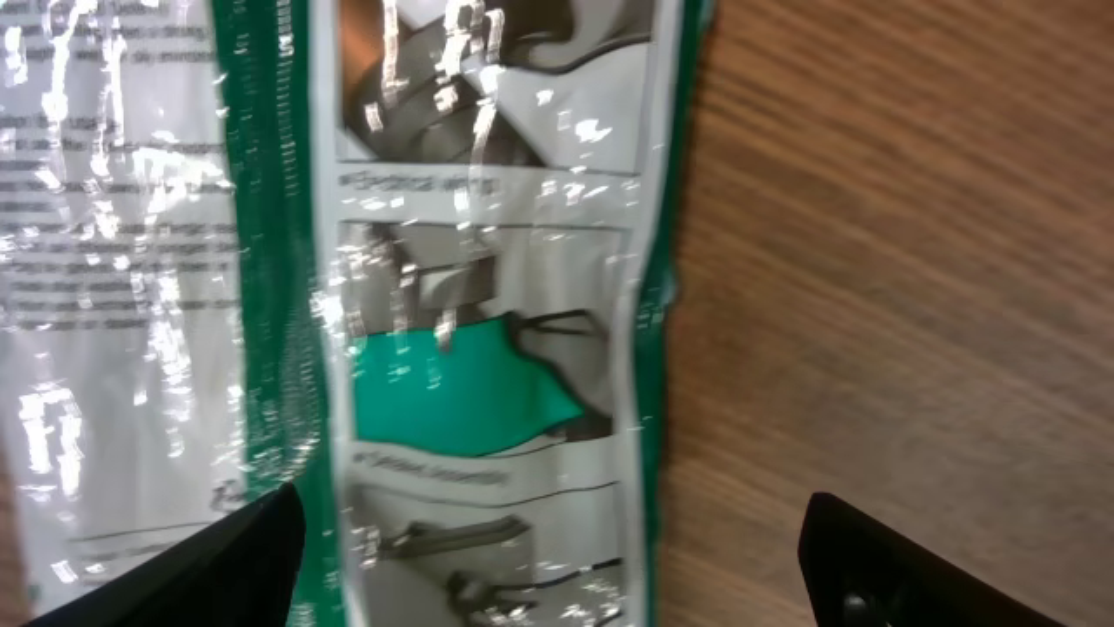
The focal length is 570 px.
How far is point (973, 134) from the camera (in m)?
0.101
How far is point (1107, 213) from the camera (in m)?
0.102
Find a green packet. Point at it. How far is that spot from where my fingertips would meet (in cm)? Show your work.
Where the fingertips would meet: pixel (550, 519), depth ≈ 9.5 cm
Green packet: pixel (458, 138), depth ≈ 10.2 cm
Forward = object depth − fingertip depth = 10.2 − 9.5 = 0.7 cm
Right of the fingertips ≈ -1.7 cm
Down from the fingertips ≈ -6.6 cm
Straight-line distance = √(forward² + right² + down²) = √(0.7² + (-1.7)² + (-6.6)²) = 6.9 cm
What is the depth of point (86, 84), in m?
0.103
